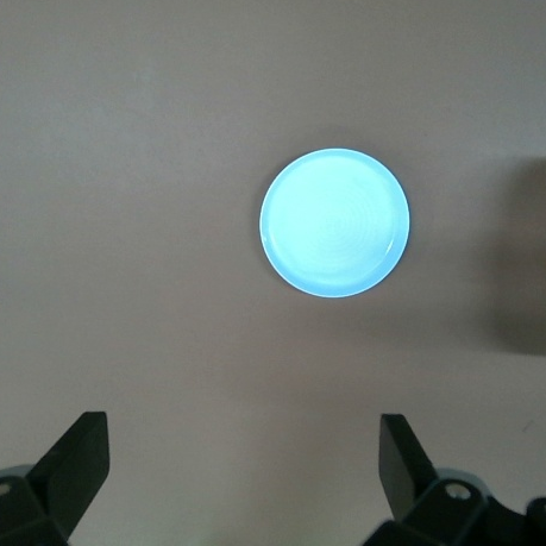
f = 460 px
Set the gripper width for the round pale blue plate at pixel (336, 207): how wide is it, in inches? 7
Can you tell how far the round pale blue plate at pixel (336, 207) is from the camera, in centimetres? 59
